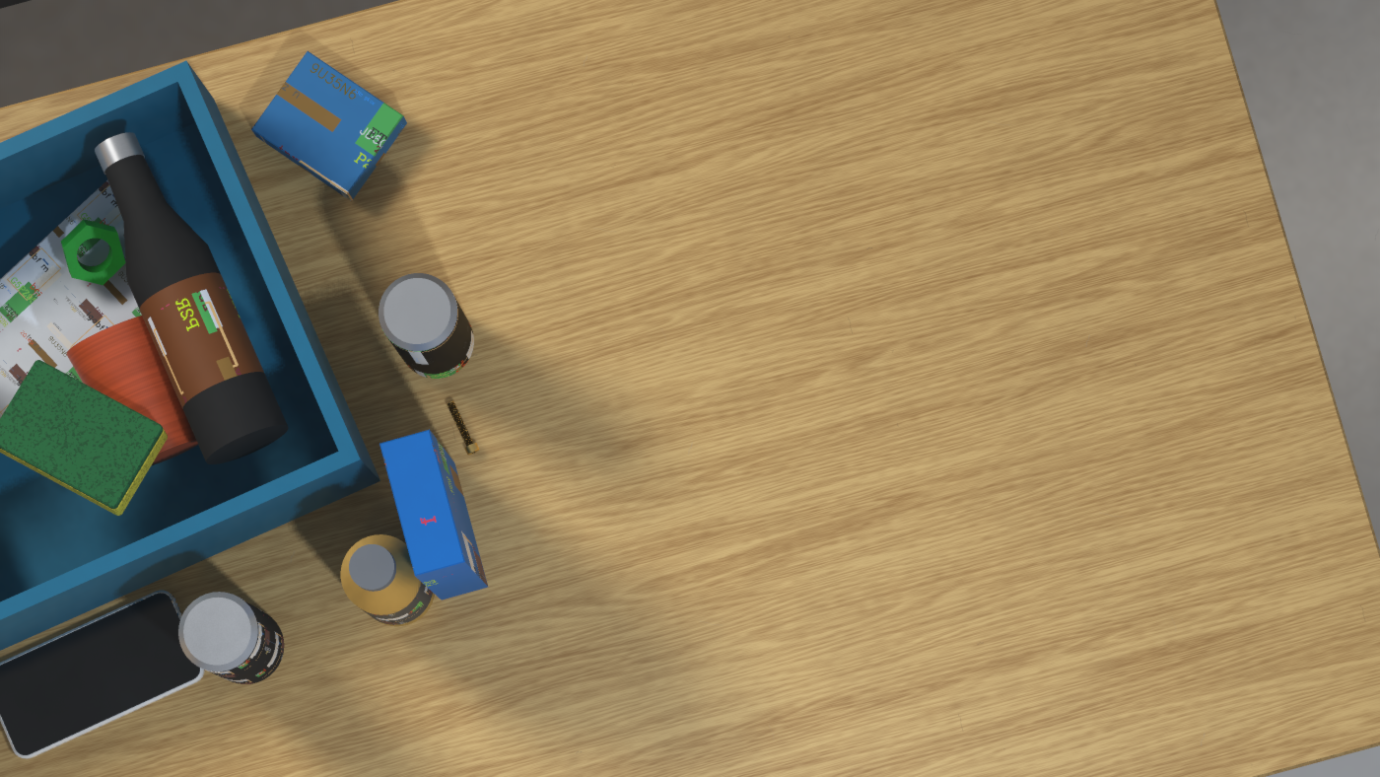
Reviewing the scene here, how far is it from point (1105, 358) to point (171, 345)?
647 mm

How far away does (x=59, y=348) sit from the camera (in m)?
2.661

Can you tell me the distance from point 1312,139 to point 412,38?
38.60 inches

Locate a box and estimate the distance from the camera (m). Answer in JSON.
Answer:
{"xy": [329, 125], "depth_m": 2.677}

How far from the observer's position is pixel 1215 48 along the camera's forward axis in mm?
2691

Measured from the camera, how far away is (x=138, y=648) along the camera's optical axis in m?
2.647

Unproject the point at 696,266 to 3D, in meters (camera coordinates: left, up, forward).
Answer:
(-0.005, 0.086, 2.681)

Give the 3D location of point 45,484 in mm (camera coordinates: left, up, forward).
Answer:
(452, -67, 2671)

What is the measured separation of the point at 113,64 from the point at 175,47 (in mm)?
57

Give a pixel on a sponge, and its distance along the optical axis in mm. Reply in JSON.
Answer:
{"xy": [79, 437], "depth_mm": 2564}

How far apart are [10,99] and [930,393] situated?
3.593 ft

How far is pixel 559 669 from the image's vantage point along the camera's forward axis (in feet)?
8.673

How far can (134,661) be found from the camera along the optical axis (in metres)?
2.646

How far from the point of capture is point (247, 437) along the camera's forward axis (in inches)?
100.28

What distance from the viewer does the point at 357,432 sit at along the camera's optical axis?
2647 mm

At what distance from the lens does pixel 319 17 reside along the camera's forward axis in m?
3.394
